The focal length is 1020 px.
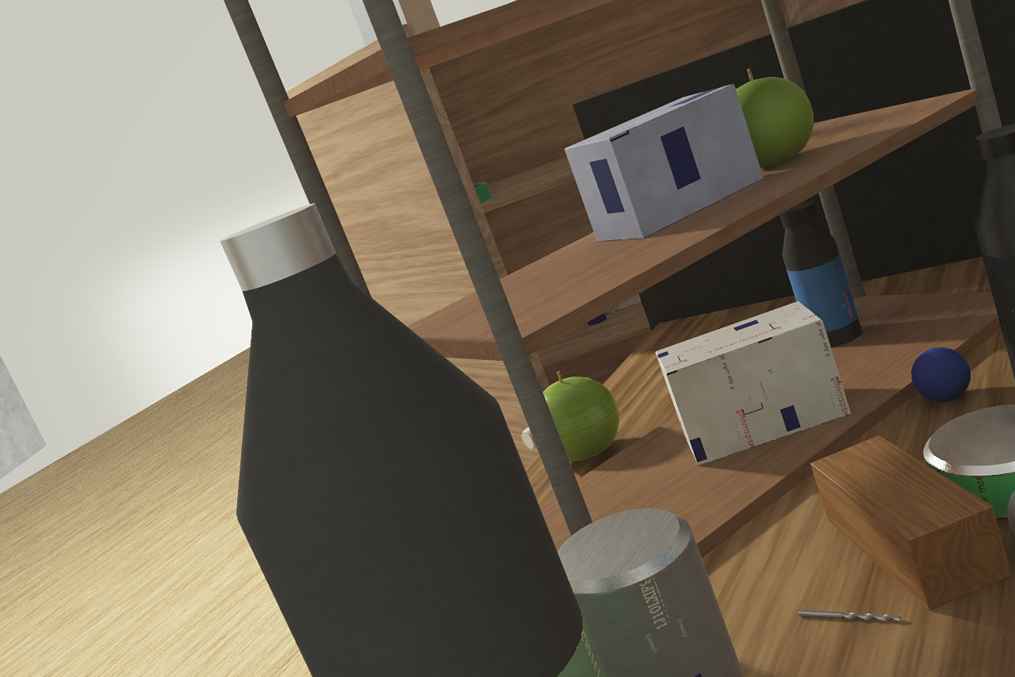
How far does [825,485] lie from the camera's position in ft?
2.030

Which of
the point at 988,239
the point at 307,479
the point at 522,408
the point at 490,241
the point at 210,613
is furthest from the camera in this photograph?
the point at 210,613

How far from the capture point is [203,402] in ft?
16.870

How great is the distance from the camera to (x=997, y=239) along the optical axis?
2.135ft

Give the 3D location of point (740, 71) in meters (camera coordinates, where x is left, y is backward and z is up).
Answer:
(-0.240, -1.050, 0.275)

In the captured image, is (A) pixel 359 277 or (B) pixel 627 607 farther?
(A) pixel 359 277

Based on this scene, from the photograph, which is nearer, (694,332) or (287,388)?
(287,388)

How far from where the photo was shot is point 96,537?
352.4 cm

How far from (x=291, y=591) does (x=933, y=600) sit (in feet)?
1.205

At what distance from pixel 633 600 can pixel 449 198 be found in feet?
0.790

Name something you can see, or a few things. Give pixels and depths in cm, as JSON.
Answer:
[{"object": "bottle", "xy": [818, 273], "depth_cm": 87.8}, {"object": "block", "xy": [912, 521], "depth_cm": 53.0}]

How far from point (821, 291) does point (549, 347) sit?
30.97 inches

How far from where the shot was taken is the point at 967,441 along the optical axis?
1.978ft

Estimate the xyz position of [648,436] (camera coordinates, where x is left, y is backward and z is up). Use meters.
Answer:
(-0.118, -0.857, -0.082)

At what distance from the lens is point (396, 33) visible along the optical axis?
0.531 meters

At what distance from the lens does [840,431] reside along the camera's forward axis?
0.733m

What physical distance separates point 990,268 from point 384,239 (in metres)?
0.911

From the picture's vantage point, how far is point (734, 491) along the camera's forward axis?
2.312 feet
